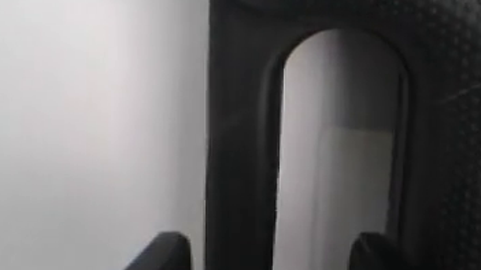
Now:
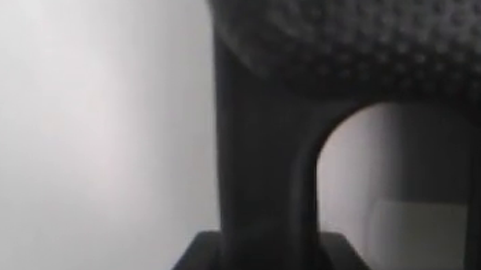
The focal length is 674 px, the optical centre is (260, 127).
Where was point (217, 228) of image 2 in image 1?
[199, 146]
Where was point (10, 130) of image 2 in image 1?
[37, 59]
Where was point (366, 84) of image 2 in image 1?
[314, 3]
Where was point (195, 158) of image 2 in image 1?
[185, 88]
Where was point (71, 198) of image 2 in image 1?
[84, 116]
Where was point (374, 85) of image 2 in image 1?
[319, 5]
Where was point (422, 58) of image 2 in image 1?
out of view
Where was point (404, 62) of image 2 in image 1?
out of view
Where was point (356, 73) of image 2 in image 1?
out of view
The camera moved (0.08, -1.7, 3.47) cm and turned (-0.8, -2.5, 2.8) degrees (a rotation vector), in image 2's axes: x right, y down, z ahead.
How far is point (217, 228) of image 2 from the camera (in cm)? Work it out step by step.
In image 1: (199, 146)
Lens distortion: small
With the camera's turn undone = (199, 146) rotated by (0.8, 2.5, -2.8) degrees = (229, 139)
Parallax in y = 139 - 228 = -89 px
Pixels from centre = 139 - 127 = 12 px
Depth = (focal length × move down - pixels from centre × move ahead) / parallax = (674 × (-1.7) - 12 × 3.47) / (-89) = (-1145.8 - 41.64) / (-89) = -1187.44 / (-89) = 13.3 cm
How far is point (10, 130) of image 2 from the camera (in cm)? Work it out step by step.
In image 1: (37, 59)
Lens distortion: small
With the camera's turn undone = (37, 59) rotated by (0.8, 2.5, -2.8) degrees = (66, 61)
Parallax in y = 61 - 130 = -69 px
Pixels from centre = 61 - 127 = -66 px
Depth = (focal length × move down - pixels from centre × move ahead) / parallax = (674 × (-1.7) - (-66) × 3.47) / (-69) = (-1145.8 - (-229.02)) / (-69) = -916.78 / (-69) = 13.3 cm
